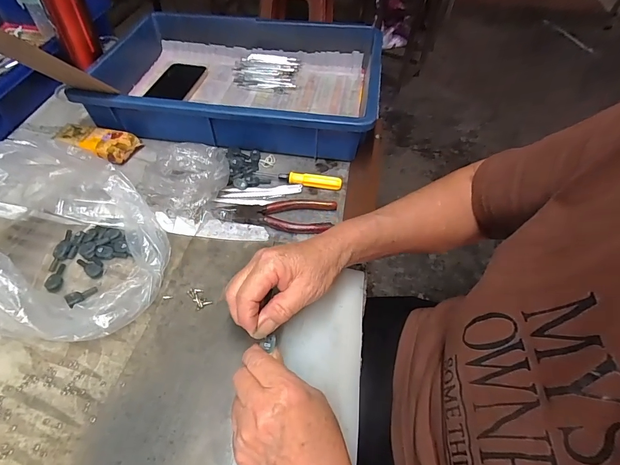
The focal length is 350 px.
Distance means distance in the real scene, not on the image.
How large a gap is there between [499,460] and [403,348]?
0.174 metres

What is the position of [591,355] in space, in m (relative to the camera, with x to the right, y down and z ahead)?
(0.149, 0.066, 0.203)

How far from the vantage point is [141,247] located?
36.4cm

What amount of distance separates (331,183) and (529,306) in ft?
0.889

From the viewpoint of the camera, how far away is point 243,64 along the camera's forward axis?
24.76 inches

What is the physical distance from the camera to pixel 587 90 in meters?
1.642

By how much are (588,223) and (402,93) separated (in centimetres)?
157.2

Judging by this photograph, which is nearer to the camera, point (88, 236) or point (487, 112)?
point (88, 236)

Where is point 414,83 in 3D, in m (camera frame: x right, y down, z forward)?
(0.471, -0.689, 1.675)

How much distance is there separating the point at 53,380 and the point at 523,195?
437mm

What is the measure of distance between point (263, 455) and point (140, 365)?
15.4 centimetres

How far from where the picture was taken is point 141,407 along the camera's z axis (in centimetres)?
29.2

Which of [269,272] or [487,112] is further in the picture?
[487,112]

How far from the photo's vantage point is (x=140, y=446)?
0.275 metres

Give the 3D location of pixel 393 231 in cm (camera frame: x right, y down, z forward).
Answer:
(7.8, -0.1, 34.4)

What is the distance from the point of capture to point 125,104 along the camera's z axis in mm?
453

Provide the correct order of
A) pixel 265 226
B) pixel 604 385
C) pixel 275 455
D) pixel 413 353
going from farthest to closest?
pixel 265 226 → pixel 413 353 → pixel 275 455 → pixel 604 385

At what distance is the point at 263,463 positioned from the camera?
0.234 m

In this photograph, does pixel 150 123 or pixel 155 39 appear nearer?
pixel 150 123

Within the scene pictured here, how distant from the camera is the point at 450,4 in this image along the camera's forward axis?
1830 millimetres

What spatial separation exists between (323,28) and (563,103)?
4.992 ft

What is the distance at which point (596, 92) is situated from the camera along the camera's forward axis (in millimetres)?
1633

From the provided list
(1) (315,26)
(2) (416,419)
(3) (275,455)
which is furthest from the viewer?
(1) (315,26)
